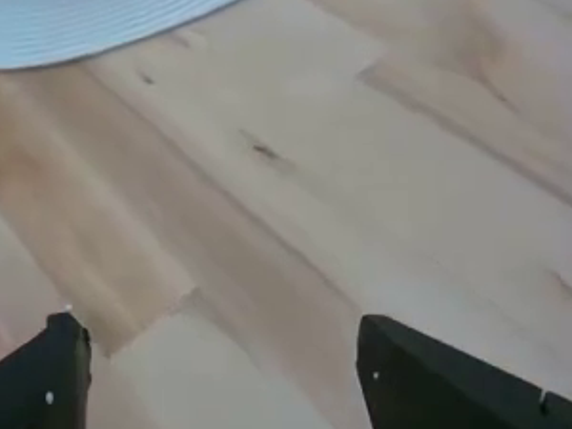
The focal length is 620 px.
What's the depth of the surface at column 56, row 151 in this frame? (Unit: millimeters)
Approximately 278 millimetres.
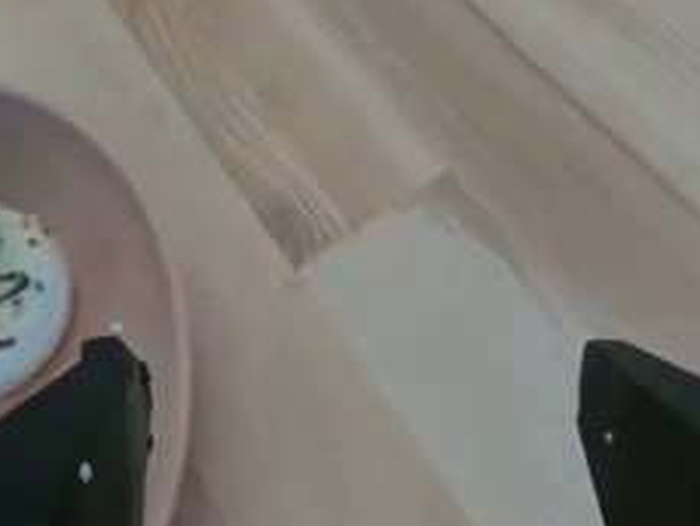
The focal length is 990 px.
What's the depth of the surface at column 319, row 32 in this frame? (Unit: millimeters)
Approximately 269 millimetres.
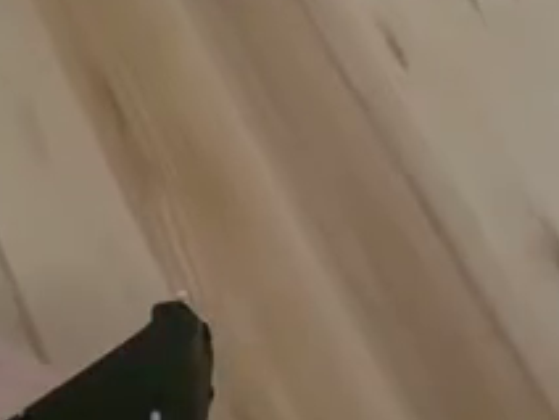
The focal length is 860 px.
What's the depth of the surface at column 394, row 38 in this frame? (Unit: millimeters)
Approximately 253 millimetres.
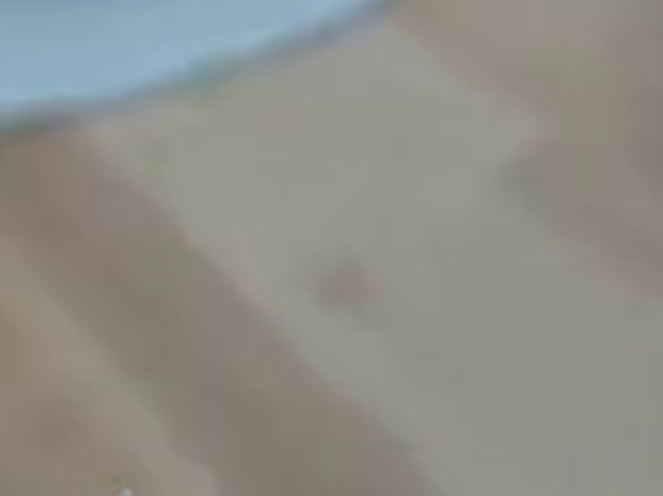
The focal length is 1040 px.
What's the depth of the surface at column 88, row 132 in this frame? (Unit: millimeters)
Approximately 316 millimetres.
